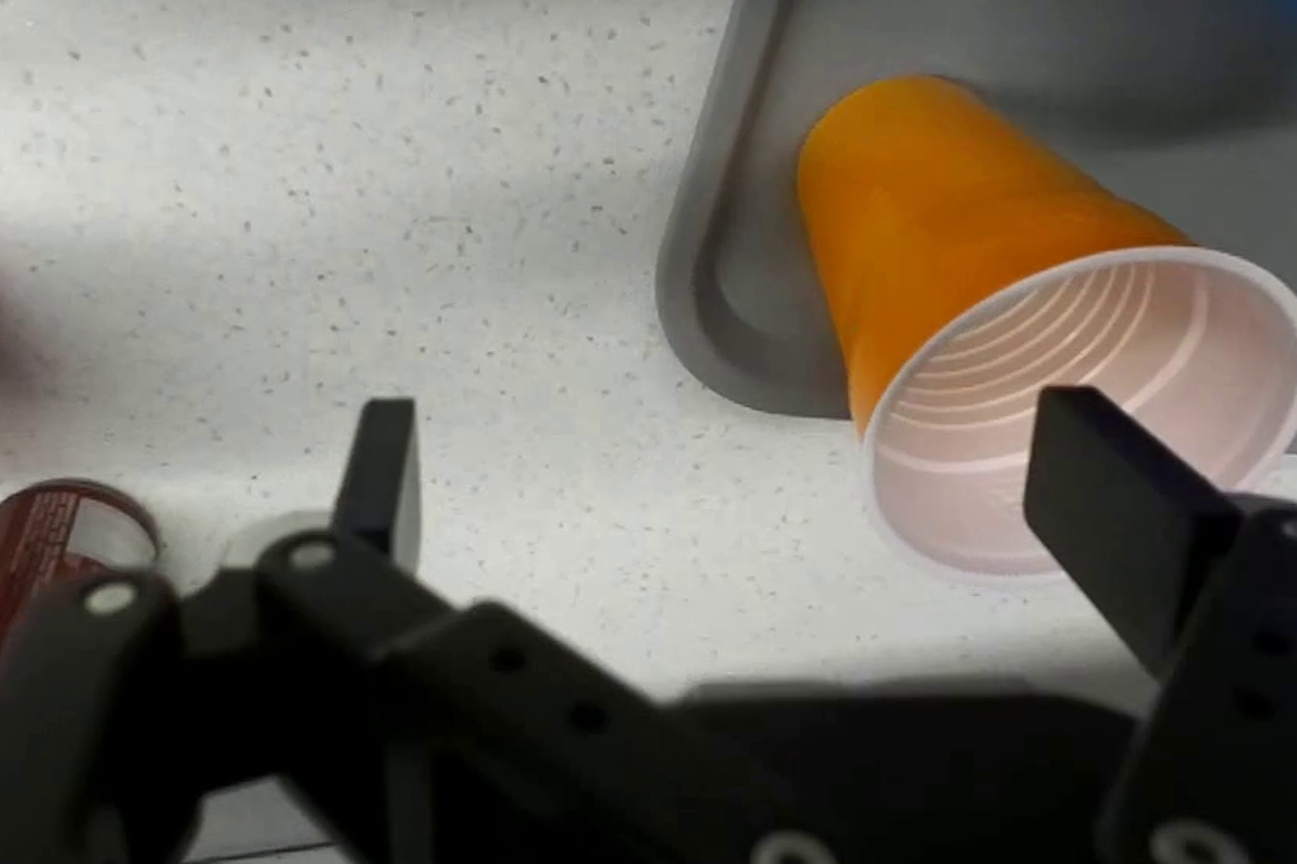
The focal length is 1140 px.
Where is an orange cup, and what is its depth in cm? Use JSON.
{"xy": [1017, 286], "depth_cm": 21.7}
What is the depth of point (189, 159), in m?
0.32
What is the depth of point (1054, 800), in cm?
8.1
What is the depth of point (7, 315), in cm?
33.9
